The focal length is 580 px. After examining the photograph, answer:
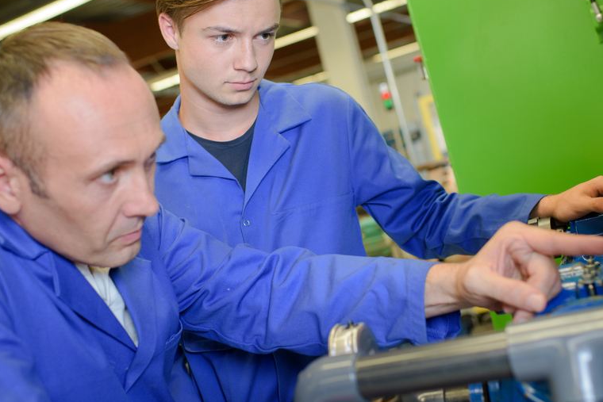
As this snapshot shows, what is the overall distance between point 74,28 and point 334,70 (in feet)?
24.8

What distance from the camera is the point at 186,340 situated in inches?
52.9

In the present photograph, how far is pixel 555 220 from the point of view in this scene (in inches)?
46.6

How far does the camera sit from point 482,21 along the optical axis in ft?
5.33

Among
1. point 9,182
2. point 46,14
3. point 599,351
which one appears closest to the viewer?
point 599,351

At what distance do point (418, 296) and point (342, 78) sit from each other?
24.5 feet

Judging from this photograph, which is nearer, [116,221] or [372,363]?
[372,363]

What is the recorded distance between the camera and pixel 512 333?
1.97 ft

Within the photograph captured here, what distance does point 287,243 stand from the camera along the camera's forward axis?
1.36 meters

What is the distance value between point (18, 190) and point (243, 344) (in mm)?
497

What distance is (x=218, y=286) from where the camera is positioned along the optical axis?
114 centimetres

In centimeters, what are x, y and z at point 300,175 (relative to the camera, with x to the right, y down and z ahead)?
(0, -6, 142)

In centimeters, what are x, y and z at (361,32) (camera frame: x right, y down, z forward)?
(133, -374, 1271)

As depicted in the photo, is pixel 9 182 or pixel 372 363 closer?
pixel 372 363

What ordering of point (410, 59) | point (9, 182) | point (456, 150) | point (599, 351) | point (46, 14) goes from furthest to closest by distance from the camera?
1. point (410, 59)
2. point (46, 14)
3. point (456, 150)
4. point (9, 182)
5. point (599, 351)

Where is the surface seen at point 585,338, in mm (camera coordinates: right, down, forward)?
(278, 135, 561)

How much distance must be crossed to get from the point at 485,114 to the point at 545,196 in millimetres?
501

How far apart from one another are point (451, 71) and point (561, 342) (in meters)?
1.24

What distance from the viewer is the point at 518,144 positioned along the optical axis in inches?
64.3

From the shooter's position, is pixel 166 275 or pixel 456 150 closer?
pixel 166 275

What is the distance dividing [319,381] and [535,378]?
0.24 meters

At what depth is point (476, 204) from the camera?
1285 millimetres

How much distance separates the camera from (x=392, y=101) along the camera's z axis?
18.2 ft
